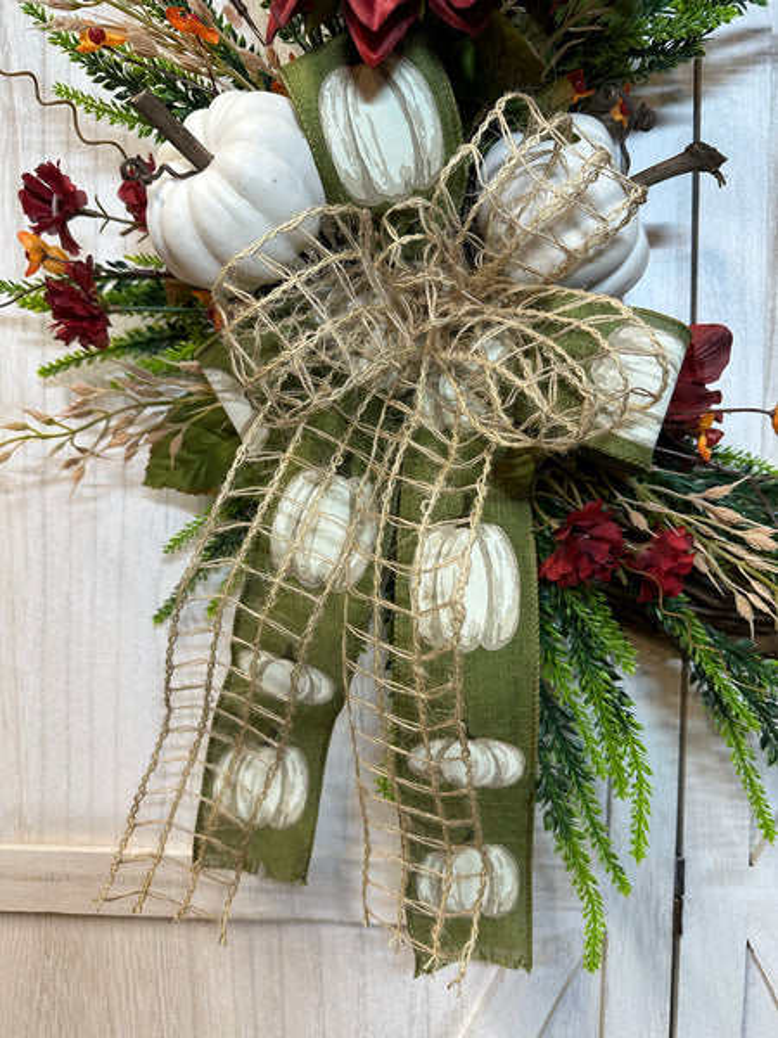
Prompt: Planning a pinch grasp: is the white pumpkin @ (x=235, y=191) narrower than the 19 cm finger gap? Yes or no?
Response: yes

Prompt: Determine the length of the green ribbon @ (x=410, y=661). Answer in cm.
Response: ~43.3 cm

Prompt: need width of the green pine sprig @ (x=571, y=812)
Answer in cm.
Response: ~2.8 cm

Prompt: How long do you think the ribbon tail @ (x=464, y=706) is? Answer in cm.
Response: ~24.6 cm

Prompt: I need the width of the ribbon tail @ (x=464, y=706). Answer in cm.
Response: ~6.4 cm

